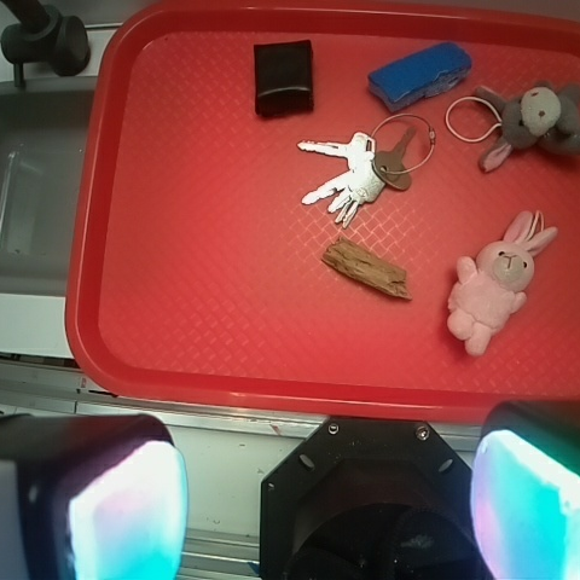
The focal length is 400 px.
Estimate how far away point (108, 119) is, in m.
0.29
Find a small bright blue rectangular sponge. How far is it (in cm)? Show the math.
Pixel: (419, 71)
Endpoints: (373, 95), (468, 56)
Apparent size = √((468 - 373)² + (95 - 56)²) = 103 px
Real size ≈ 7.4 cm
Distance from the camera = focal length · real size / apparent size = 400 · 7.4 / 103 = 28.7 cm
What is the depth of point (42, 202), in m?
0.30
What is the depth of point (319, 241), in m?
0.28
